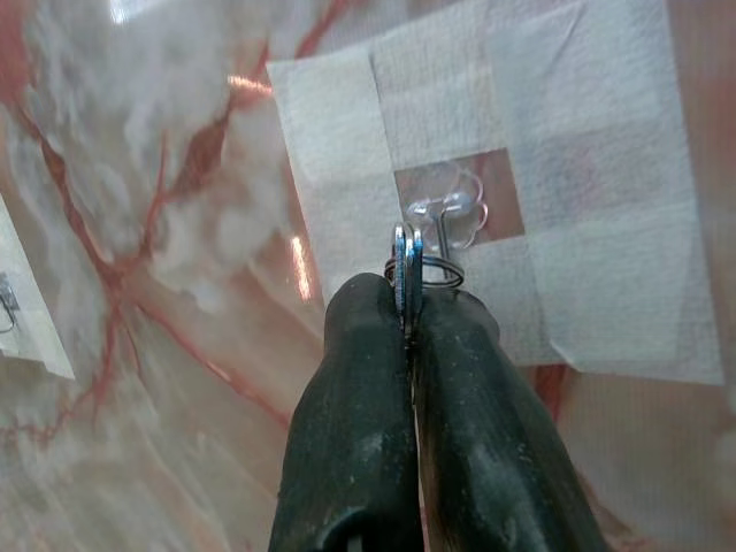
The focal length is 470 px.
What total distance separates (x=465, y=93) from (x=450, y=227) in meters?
0.033

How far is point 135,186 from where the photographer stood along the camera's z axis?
18.9 cm

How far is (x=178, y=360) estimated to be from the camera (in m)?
0.206

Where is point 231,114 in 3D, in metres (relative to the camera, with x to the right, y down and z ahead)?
(-0.047, -0.053, 0.152)

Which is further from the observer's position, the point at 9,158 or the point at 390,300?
the point at 9,158

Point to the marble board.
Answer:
(174, 174)

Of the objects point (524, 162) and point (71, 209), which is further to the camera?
point (71, 209)

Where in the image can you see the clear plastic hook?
[450,213]

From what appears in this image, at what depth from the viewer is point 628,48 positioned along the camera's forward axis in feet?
0.310

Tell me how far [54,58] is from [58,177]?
0.175ft

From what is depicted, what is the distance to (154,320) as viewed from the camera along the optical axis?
20.7cm

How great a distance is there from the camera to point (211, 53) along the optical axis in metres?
0.150

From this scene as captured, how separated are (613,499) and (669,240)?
0.071 m

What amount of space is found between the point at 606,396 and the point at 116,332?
216mm

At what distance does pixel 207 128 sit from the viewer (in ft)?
0.523

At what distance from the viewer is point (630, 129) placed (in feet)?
0.322

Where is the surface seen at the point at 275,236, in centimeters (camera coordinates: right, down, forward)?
(-3.4, -1.3, 15.6)

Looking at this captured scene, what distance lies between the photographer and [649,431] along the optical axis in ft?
0.373

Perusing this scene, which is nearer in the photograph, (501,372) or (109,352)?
(501,372)
